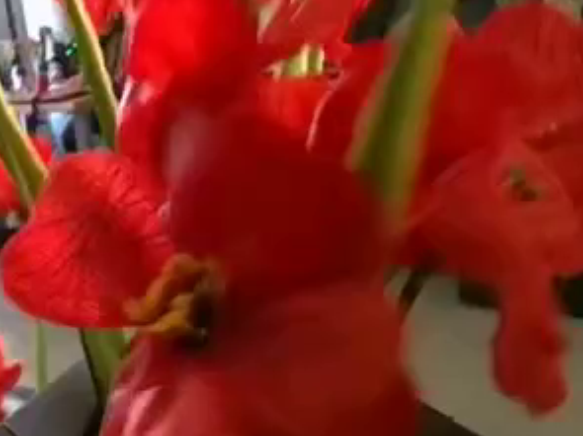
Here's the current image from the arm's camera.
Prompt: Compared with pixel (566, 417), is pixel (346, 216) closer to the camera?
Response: Yes

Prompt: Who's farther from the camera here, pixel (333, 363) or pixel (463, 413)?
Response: Pixel (463, 413)

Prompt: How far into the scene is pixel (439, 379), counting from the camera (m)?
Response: 2.10 meters

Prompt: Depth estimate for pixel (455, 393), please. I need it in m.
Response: 2.03 meters

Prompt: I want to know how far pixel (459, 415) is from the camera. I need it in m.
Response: 1.93 meters

